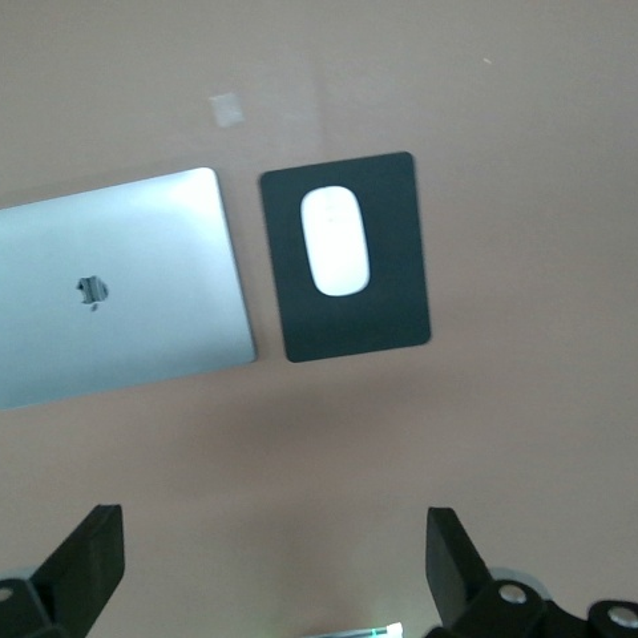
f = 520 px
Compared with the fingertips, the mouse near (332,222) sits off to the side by 35 mm right.
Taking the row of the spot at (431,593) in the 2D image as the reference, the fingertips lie above it.
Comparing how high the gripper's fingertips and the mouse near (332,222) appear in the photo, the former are lower.
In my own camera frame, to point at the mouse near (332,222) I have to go up.
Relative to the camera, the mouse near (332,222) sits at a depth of 543 mm.
